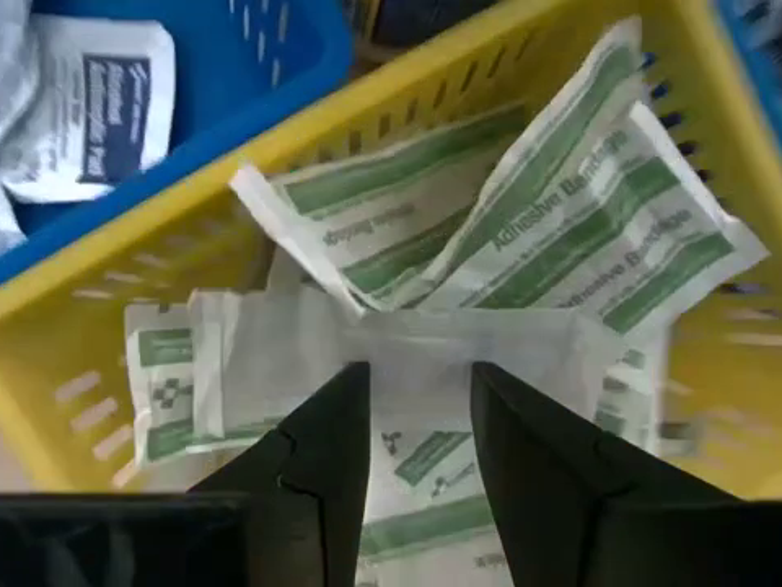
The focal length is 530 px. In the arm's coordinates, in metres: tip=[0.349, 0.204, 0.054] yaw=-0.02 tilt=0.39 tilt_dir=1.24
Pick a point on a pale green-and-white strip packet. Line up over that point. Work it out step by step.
Pale green-and-white strip packet: at (416, 353)
Where the gripper would land: (420, 390)
Gap right in the picture ≈ -0.001 m
Gap up in the picture ≈ 0.008 m
Picture right, in the arm's axes = (cos(yaw), sin(yaw)) = (cos(-0.02), sin(-0.02)) = (1.000, -0.020)
Picture up, in the arm's axes = (-sin(yaw), cos(yaw)) = (0.020, 1.000)
Move = gap right × picture right + gap up × picture up = -0.001 × (1.000, -0.020) + 0.008 × (0.020, 1.000) = (-0.001, 0.008) m
New position = tip + move = (0.349, 0.204) + (-0.001, 0.008) = (0.348, 0.212) m
Length of the move = √((-0.001)² + 0.008²) = 0.008 m
Lined up to begin with (within 0.02 m)? 0.008 < 0.02, so yes
